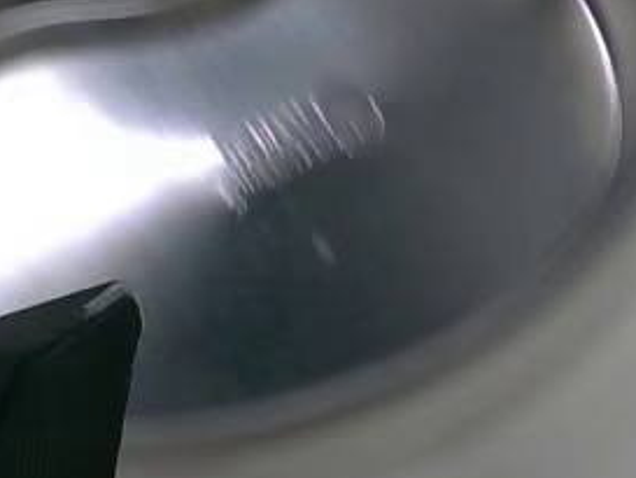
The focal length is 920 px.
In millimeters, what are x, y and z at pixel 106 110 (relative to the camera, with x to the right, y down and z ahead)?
(-43, -26, 190)

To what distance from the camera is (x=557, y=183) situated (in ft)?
0.639

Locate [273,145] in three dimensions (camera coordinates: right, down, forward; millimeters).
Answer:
(-9, -19, 194)

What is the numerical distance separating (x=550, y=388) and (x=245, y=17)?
0.103 metres

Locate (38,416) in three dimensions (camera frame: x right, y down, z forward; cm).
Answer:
(-2.2, 1.4, 7.3)

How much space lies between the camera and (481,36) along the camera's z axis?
0.690ft

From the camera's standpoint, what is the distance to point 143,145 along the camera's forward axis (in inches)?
7.45

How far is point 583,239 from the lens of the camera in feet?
0.566

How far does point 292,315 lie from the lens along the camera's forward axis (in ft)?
0.589

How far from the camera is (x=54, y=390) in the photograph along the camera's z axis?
77mm

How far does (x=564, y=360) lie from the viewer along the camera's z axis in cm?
17.9

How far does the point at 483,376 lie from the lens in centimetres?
17.7

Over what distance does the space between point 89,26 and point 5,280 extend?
0.057m

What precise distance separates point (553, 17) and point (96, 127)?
108 millimetres

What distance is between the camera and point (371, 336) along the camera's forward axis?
0.178 metres

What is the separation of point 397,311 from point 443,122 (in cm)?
4.7
